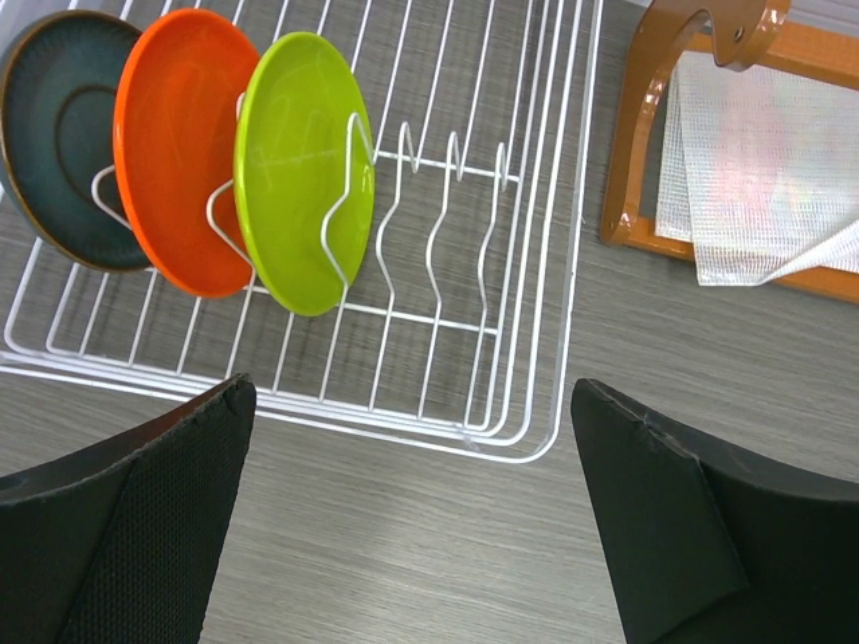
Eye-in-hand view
Is the dish rack at pixel (x=439, y=354) inside 10 cm of the manipulator's finger tips? -> No
In this picture, the lime green plate at pixel (x=302, y=97) is left of the gripper or right? -> left
Q: how far are the fingertips from the orange plate at pixel (x=189, y=67) (cm)? -> 22.0
Teleop check — nudging the hand 10 cm forward, would it still be short of the lime green plate at pixel (x=302, y=97)? -> Yes
